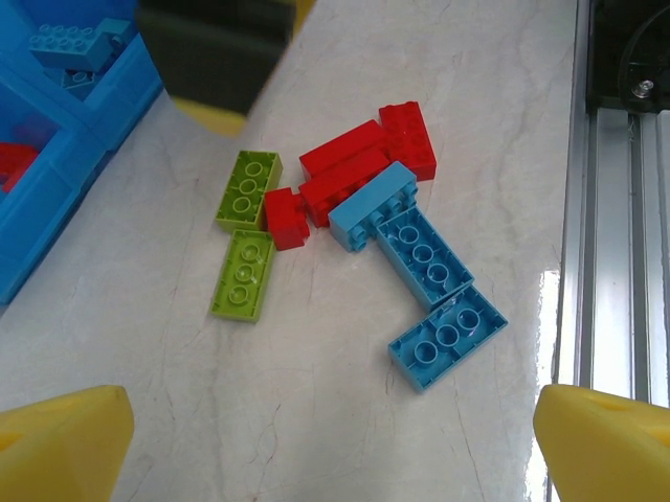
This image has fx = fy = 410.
- If a reach ended at the green lego at 247,266 instead of the light blue brick at 389,194, which way must the arm go to fix it, right or left?
= right
- With x increasing toward the image's left edge, which of the green lego at 247,266 or the light blue brick at 389,194 has the larger x?
= the green lego
